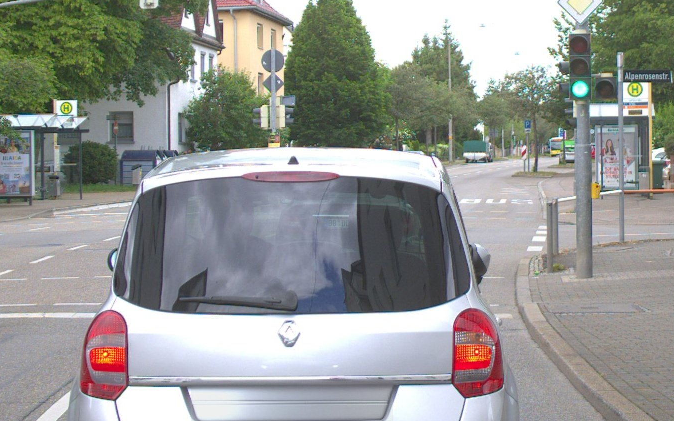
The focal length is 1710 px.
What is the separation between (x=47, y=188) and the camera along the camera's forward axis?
174 feet

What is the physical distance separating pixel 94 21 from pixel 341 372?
56496 mm

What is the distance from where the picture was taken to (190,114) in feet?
261

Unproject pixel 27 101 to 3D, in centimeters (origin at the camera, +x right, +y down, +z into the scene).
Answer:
(-1103, -385, 6129)

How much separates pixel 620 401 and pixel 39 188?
43974 mm

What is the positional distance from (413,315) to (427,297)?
81 mm

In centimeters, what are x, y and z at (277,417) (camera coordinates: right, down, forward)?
(-20, 70, 585)

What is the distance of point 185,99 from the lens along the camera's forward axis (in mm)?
78985

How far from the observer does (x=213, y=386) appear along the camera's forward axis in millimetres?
5846

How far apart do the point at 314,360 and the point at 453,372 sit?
48 centimetres

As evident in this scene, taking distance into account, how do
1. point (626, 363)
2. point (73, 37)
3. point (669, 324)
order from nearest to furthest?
point (626, 363)
point (669, 324)
point (73, 37)

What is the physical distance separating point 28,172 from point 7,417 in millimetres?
43418

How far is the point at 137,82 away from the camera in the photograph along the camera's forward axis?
78.5 meters

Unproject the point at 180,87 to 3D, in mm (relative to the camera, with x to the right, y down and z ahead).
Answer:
(-7114, -5571, 78254)

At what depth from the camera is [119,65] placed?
6679 cm

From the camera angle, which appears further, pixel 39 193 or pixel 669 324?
pixel 39 193

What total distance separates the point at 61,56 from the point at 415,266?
4580 cm

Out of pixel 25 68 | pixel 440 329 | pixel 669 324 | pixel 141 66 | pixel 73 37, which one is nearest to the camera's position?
pixel 440 329

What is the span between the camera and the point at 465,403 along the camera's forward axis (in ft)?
19.3

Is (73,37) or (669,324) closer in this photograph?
(669,324)

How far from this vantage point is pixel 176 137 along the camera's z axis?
257 feet

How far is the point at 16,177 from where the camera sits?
2086 inches

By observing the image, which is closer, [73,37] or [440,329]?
[440,329]
